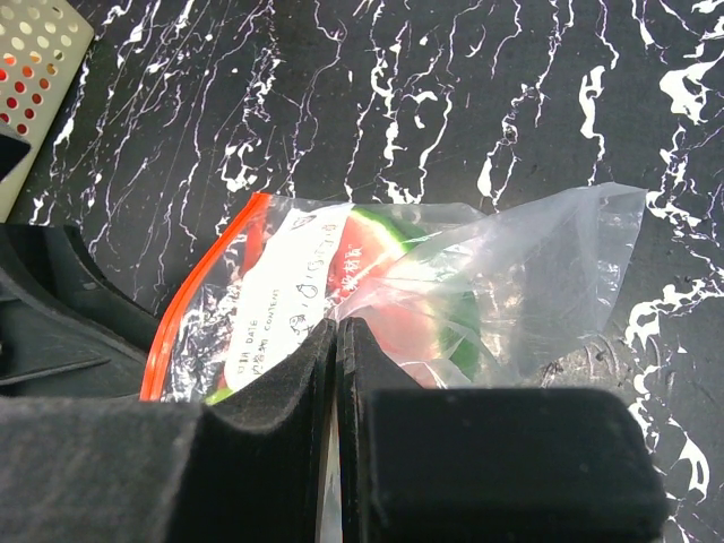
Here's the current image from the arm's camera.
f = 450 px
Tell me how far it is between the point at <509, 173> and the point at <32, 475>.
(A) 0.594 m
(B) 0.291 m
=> B
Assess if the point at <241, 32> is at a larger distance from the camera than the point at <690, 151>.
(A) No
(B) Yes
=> B
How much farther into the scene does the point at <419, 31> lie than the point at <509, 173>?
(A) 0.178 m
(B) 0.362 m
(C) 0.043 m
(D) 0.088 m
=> C
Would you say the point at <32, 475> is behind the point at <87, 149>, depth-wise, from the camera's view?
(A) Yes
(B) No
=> B
